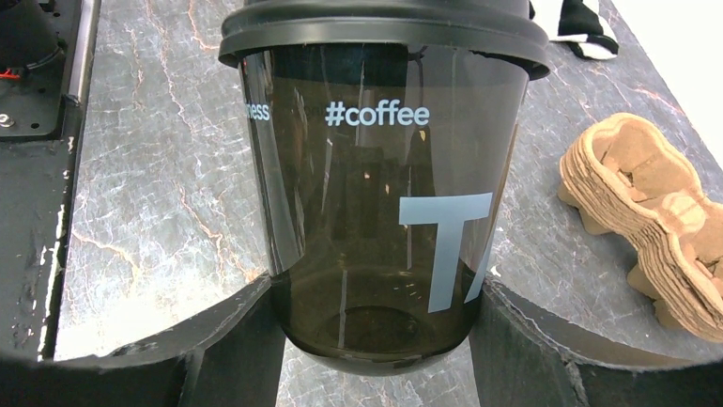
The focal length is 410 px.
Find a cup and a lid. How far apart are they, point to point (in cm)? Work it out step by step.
Cup: at (385, 82), depth: about 8.1 cm
Lid: at (283, 23), depth: about 7.9 cm
Gap across the image: about 2.3 cm
Depth gap = 8.1 - 7.9 = 0.2 cm
Straight-line distance = sqrt(gap across the image^2 + depth gap^2) = sqrt(2.3^2 + 0.2^2) = 2.3 cm
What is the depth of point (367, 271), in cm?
9.8
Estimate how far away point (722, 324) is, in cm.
31.6
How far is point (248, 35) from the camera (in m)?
0.084
